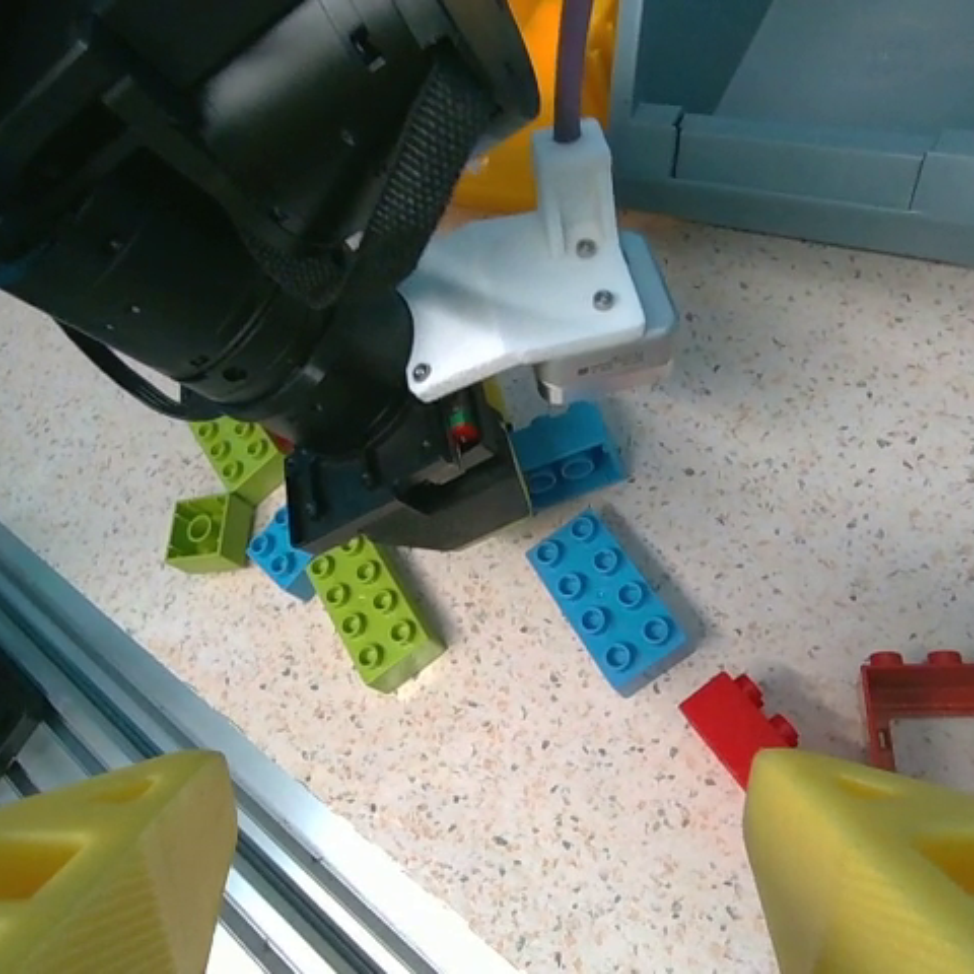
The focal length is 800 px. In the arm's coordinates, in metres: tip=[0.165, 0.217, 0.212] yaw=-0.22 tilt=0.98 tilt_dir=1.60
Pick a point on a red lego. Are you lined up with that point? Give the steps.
Red lego: at (723, 709)
Where the gripper would land, going straight down: (704, 859)
Gap right in the picture: about 0.015 m
Gap up in the picture: about 0.041 m
Picture right, in the arm's axes = (cos(yaw), sin(yaw)) = (cos(-0.22), sin(-0.22)) = (0.976, -0.218)
Picture up, in the arm's axes = (-sin(yaw), cos(yaw)) = (0.218, 0.976)
Move = gap right * picture right + gap up * picture up = 0.015 * (0.976, -0.218) + 0.041 * (0.218, 0.976) = (0.024, 0.037) m
New position = tip + move = (0.165, 0.217) + (0.024, 0.037) = (0.189, 0.254) m
Length of the move = sqrt(0.024^2 + 0.037^2) = 0.044 m
Lined up (within 0.02 m)? 0.044 >= 0.02, so no
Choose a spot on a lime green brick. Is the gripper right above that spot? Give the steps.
Lime green brick: at (384, 634)
Where the gripper would land, going straight down: (704, 859)
Gap right in the picture: about -0.110 m
Gap up in the picture: about 0.085 m
Picture right, in the arm's axes = (cos(yaw), sin(yaw)) = (cos(-0.22), sin(-0.22)) = (0.976, -0.218)
Picture up, in the arm's axes = (-sin(yaw), cos(yaw)) = (0.218, 0.976)
Move = gap right * picture right + gap up * picture up = -0.110 * (0.976, -0.218) + 0.085 * (0.218, 0.976) = (-0.089, 0.107) m
New position = tip + move = (0.165, 0.217) + (-0.089, 0.107) = (0.076, 0.324) m
Length of the move = sqrt((-0.089)^2 + 0.107^2) = 0.139 m
Lined up (within 0.02 m)? 0.139 >= 0.02, so no
